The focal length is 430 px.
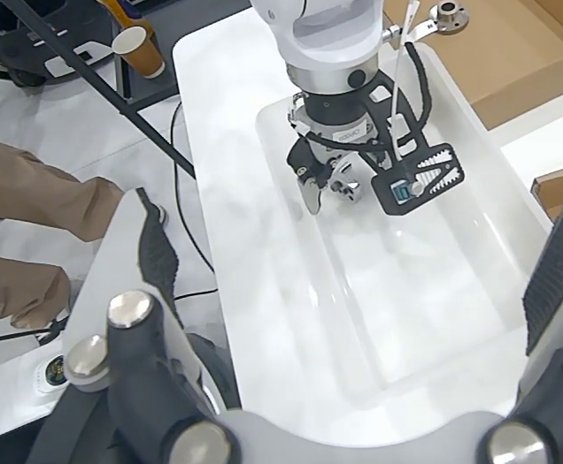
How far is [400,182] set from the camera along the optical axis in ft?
1.017

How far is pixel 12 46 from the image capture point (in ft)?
5.160

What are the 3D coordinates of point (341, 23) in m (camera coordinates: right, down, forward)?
(0.037, -0.140, 0.274)

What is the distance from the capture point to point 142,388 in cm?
7.9

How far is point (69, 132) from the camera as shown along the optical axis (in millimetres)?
1689

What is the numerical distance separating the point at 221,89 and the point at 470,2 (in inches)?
14.25

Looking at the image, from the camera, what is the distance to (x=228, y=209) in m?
0.516

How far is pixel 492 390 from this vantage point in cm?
36.0

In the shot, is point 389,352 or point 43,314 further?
point 43,314

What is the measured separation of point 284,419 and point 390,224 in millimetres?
196

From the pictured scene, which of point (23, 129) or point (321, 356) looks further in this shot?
point (23, 129)

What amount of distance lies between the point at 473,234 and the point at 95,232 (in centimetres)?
113.5

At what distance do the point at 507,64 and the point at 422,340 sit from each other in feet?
1.075

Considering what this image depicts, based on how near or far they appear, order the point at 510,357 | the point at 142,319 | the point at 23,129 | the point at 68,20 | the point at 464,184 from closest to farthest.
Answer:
the point at 142,319 → the point at 510,357 → the point at 464,184 → the point at 68,20 → the point at 23,129

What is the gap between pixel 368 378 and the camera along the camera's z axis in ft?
1.326

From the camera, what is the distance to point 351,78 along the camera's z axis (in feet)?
0.993

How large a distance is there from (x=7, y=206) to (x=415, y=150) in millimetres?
1082

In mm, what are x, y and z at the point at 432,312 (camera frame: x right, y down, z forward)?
(137, 79, 398)

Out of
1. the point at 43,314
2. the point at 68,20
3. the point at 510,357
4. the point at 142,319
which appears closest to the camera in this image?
the point at 142,319

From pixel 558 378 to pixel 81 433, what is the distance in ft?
0.257

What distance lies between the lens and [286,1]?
23.7cm

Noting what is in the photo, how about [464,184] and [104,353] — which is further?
[464,184]

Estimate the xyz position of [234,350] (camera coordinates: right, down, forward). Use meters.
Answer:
(-0.042, 0.112, 0.458)
